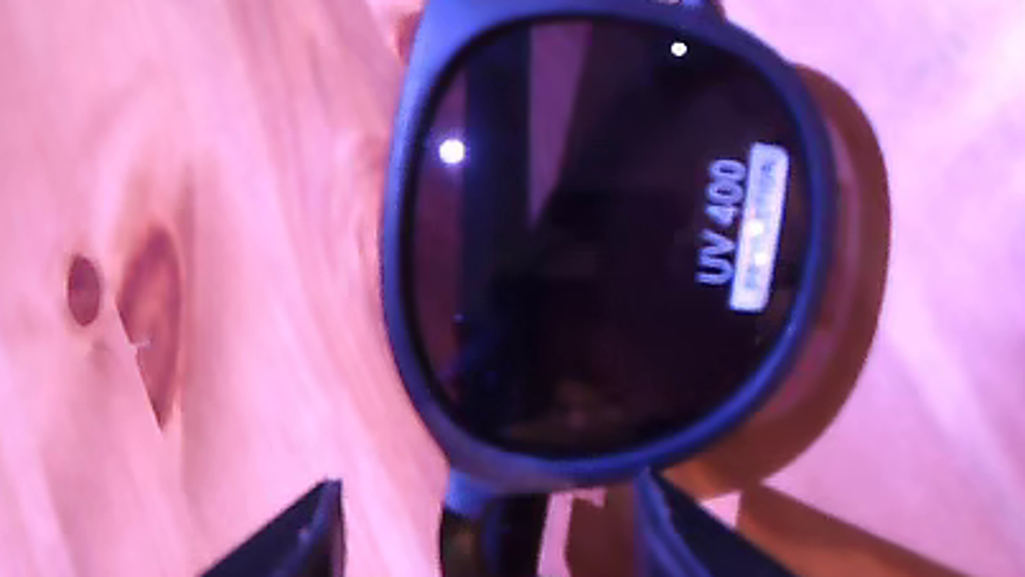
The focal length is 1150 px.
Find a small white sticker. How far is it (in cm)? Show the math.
Pixel: (766, 166)
Opposite edges: (748, 312), (771, 146)
Span in the image = sqrt((771 - 748)^2 + (312 - 146)^2) = 168 px
Actual span: about 1.8 cm
Distance = focal length * actual span / span in the image = 1150 * 1.8 / 168 = 12.3 cm
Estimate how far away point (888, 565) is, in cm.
13.8
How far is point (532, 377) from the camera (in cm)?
13.2
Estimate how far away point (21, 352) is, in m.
0.27
